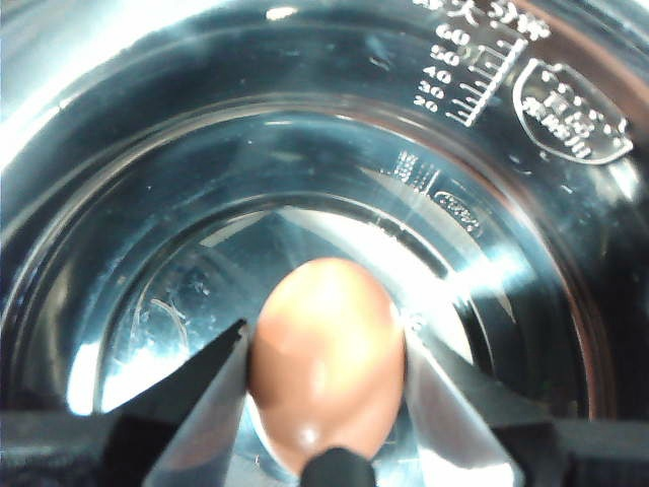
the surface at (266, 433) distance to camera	120 millimetres.
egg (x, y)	(325, 355)
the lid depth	No lid in this image.
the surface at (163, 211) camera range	149 millimetres.
